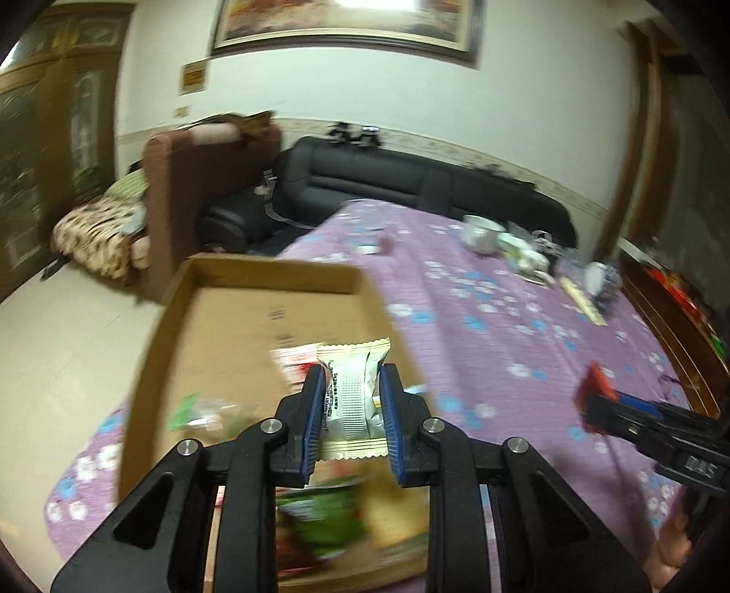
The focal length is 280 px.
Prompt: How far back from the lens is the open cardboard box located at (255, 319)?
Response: Roughly 26.8 centimeters from the viewpoint.

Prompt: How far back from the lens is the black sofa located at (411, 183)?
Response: Roughly 141.6 centimeters from the viewpoint.

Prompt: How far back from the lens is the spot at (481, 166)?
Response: Roughly 147.7 centimeters from the viewpoint.

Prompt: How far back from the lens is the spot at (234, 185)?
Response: Roughly 130.3 centimeters from the viewpoint.

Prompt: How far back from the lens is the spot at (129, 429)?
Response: Roughly 11.7 centimeters from the viewpoint.

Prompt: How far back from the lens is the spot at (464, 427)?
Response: Roughly 20.8 centimeters from the viewpoint.

